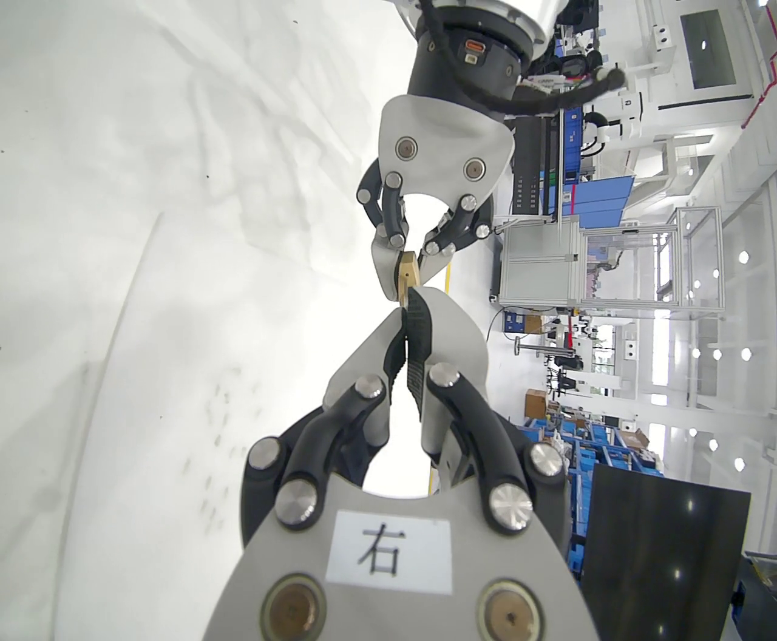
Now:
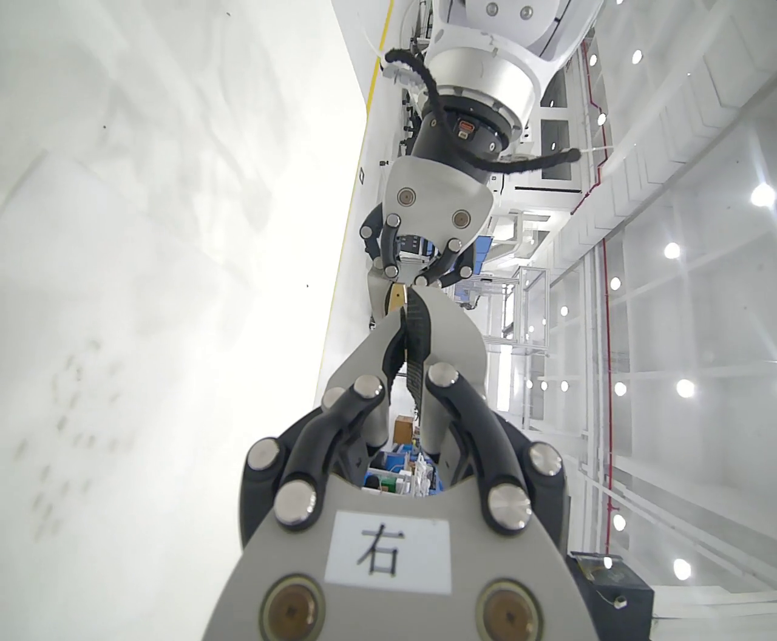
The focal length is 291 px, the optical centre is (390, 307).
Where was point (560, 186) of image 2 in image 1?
[722, 93]
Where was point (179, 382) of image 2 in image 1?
[309, 391]
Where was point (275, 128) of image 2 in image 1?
[364, 122]
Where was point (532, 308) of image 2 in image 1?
[698, 258]
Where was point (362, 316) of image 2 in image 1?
[481, 289]
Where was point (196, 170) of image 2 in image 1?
[296, 189]
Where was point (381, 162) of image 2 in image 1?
hidden
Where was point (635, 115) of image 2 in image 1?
out of view
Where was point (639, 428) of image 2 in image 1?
out of view
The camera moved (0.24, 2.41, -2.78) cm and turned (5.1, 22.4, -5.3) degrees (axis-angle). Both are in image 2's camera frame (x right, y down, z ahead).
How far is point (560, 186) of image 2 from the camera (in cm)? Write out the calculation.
Match in image 1: (722, 93)
Lens distortion: too large to triangulate
Depth by eye ~ 612.9 cm
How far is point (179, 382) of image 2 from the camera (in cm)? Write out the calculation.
Match in image 1: (309, 391)
Lens distortion: too large to triangulate
Depth by eye ~ 24.0 cm
